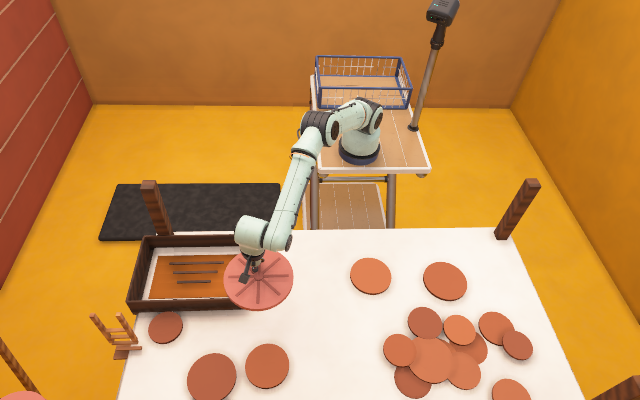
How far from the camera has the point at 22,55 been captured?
8.195 feet

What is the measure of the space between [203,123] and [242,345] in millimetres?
2350

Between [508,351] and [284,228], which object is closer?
[284,228]

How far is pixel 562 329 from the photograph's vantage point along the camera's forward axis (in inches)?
91.74

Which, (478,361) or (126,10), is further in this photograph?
(126,10)

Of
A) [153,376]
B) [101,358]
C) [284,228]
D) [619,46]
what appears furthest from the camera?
[619,46]

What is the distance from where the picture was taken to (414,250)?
1673 mm

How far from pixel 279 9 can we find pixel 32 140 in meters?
1.821

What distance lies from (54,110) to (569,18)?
362.2 centimetres

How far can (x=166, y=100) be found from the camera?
3443 mm

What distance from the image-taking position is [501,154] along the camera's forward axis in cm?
330.0

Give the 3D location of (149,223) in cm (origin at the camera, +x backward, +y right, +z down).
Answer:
(-260.6, -106.3, 14.6)

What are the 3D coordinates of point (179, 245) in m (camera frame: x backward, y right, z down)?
(-1.610, -0.541, 0.175)

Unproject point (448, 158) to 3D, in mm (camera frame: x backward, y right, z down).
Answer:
(-3232, 993, -321)

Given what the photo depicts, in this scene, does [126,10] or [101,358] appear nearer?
[101,358]

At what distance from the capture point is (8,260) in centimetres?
236.4

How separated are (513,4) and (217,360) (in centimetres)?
308.6

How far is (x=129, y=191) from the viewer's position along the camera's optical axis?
109.13 inches

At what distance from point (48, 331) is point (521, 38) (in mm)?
3683

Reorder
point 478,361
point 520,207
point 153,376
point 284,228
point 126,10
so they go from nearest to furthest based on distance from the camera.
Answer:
1. point 284,228
2. point 153,376
3. point 478,361
4. point 520,207
5. point 126,10

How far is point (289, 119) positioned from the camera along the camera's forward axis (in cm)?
344.3

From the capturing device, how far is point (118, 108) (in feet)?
11.194

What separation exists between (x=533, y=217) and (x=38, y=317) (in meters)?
3.068
